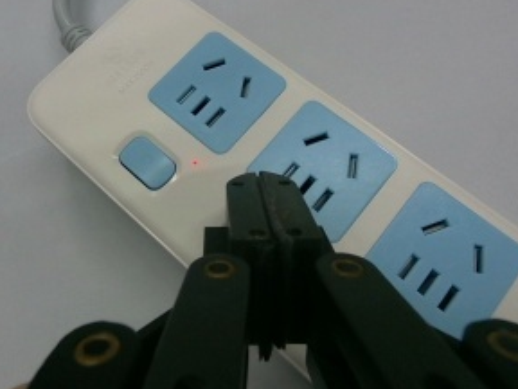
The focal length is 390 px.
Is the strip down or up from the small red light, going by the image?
up
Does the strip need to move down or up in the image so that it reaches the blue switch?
down
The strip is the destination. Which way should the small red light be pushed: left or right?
left
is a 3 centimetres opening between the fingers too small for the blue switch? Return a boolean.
false
